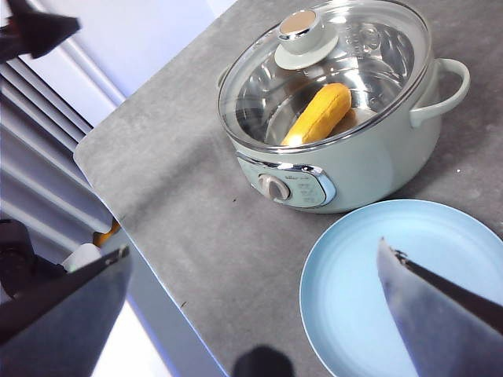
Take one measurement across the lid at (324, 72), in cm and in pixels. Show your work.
Actual size ≈ 23.4 cm
Endpoints: (220, 112), (428, 34)
Apparent size = √((428 - 220)² + (112 - 34)²) = 222 px
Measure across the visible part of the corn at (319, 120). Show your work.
Actual size ≈ 4.1 cm
Endpoints: (305, 109), (331, 129)
Apparent size = √((331 - 305)² + (129 - 109)²) = 33 px
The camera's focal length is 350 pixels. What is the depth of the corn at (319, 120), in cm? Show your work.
Depth = focal length × actual size / apparent size = 350 × 4.1 / 33 = 43.5 cm
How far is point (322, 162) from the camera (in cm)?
34.2
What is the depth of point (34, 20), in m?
0.32
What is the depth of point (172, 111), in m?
0.73
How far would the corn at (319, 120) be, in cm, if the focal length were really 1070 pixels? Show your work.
Depth = focal length × actual size / apparent size = 1070 × 4.1 / 33 = 132.9 cm
